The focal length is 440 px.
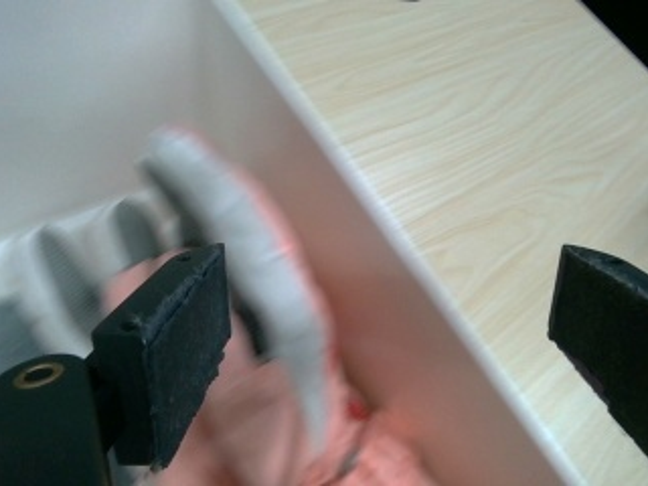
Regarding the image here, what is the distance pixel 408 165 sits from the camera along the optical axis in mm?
354

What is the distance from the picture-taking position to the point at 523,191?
0.38 meters

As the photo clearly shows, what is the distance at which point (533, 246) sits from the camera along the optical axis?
1.145ft

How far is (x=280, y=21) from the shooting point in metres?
0.39

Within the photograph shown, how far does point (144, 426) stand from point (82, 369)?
0.041 feet

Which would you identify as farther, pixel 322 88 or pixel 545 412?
pixel 322 88

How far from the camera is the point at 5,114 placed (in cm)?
20.3

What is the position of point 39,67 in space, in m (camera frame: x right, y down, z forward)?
(-0.123, -0.076, 0.196)

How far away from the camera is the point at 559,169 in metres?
0.40

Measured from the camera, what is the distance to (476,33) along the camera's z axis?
0.46 metres

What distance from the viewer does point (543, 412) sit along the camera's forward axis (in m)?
0.28

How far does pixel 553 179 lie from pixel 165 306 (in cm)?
40.5

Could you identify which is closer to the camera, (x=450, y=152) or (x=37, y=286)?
(x=37, y=286)

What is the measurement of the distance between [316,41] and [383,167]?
5.45 inches

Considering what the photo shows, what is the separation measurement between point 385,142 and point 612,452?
0.28 meters

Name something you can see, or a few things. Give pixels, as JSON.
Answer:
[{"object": "pale grey strip", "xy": [248, 274]}]

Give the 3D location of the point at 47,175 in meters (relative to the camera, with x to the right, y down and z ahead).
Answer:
(-0.145, -0.036, 0.239)

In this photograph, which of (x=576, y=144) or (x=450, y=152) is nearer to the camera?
(x=450, y=152)
